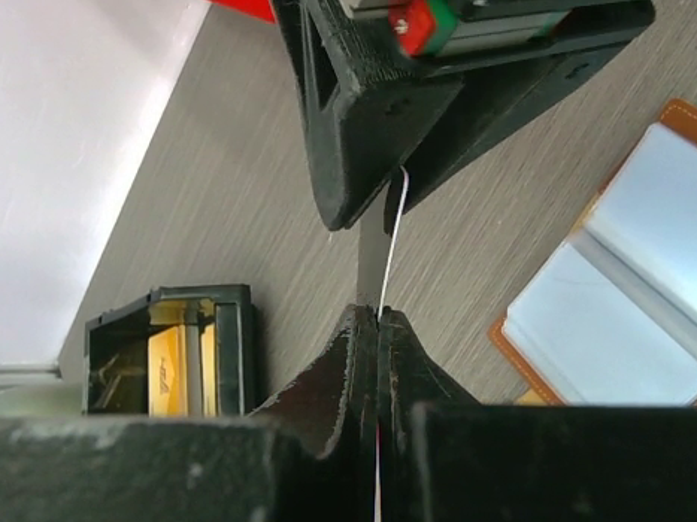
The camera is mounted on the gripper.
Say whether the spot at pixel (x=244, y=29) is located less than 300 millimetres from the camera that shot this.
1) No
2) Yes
1
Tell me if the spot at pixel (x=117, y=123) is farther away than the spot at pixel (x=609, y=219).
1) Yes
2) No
1
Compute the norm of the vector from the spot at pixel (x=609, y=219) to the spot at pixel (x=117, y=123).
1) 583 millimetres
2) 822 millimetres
1
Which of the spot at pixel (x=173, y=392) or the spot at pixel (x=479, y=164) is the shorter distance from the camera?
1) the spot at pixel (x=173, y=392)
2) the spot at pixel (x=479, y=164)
2
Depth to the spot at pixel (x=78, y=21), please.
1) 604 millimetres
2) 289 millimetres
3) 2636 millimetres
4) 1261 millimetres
1
